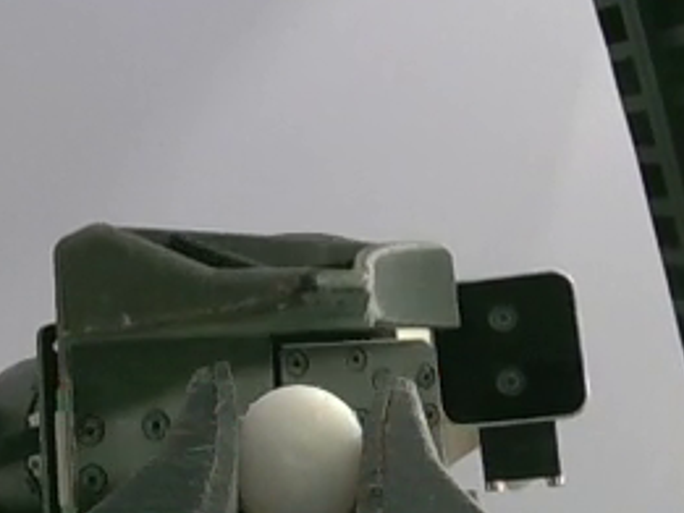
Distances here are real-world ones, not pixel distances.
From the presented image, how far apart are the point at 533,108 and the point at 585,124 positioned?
0.168ft

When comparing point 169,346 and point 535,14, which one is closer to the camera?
point 169,346

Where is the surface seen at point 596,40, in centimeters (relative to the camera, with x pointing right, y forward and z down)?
(22.2, 89.4, -18.9)

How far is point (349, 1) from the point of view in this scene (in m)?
0.84

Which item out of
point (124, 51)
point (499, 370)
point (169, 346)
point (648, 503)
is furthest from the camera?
point (648, 503)

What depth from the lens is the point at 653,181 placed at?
9.213ft

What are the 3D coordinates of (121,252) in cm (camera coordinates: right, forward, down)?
(-4.0, 18.8, -0.1)

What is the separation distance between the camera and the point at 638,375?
0.91 meters

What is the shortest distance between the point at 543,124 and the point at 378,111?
14.8 cm

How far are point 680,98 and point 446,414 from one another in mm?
2548

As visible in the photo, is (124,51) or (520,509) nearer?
(124,51)

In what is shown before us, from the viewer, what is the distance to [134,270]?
0.19 m

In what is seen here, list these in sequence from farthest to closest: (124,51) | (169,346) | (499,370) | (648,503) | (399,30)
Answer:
(648,503), (399,30), (124,51), (499,370), (169,346)

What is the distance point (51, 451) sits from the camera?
0.21 m

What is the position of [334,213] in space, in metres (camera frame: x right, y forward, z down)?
(-0.006, 0.842, -0.035)

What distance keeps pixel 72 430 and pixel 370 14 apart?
686 mm

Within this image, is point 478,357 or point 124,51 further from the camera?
point 124,51

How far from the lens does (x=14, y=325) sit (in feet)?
2.57

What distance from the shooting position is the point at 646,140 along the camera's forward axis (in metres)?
2.81

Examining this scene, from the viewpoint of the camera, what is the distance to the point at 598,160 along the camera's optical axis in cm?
89.7

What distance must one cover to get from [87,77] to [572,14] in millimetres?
413

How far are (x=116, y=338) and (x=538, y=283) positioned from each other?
0.13 meters

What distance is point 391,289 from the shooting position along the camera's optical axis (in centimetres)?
23.4
